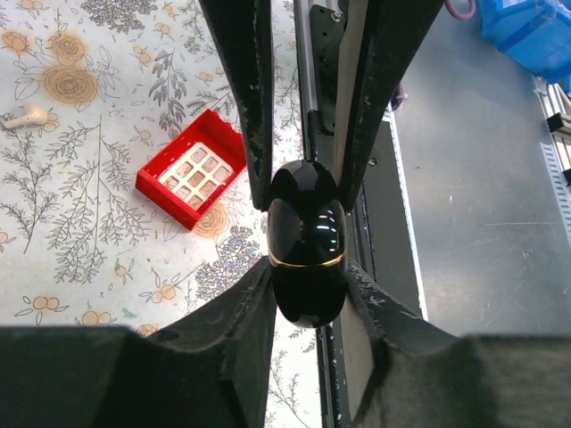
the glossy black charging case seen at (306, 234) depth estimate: 114 millimeters
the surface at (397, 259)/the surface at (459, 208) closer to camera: The surface at (397, 259)
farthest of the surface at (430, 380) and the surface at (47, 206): The surface at (47, 206)
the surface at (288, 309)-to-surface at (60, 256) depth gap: 190 millimeters
